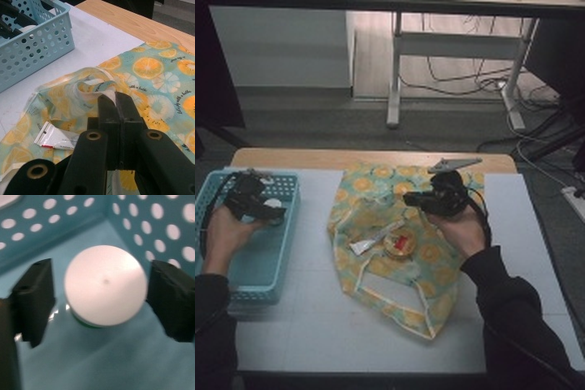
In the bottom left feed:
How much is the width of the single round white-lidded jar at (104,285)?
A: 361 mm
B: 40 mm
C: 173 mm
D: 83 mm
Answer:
B
